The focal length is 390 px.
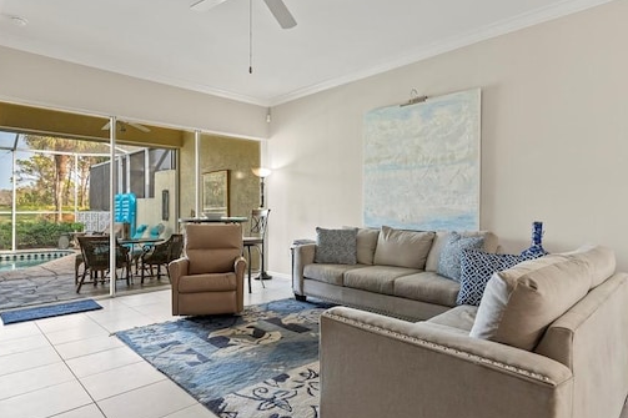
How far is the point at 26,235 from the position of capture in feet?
15.7

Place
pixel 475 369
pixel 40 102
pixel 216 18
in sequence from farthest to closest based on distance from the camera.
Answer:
pixel 40 102
pixel 216 18
pixel 475 369

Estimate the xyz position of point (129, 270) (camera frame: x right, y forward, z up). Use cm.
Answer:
(-254, 542, -84)

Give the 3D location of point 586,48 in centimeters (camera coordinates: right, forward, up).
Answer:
(241, 333, 142)

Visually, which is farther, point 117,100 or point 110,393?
point 117,100

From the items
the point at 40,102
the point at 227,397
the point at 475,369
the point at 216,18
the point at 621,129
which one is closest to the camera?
the point at 475,369

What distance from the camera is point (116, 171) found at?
5.17 meters

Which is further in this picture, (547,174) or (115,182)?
(115,182)

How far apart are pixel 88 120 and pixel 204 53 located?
5.85ft

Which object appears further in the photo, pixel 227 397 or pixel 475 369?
pixel 227 397

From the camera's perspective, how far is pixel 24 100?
4.41m

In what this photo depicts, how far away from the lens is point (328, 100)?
5.70m

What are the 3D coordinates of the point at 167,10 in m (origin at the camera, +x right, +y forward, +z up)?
(-1.36, 3.68, 1.86)

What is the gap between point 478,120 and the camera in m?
4.00

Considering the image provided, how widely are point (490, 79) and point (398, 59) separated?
120 cm

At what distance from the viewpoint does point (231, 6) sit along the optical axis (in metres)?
3.58

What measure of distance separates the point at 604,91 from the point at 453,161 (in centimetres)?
145

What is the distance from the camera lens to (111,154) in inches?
202

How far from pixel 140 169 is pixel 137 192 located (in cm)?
34

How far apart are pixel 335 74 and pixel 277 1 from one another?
8.76 feet

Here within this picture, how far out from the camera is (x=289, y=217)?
251 inches

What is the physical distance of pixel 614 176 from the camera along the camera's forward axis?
3165mm

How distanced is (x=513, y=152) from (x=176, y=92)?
453cm
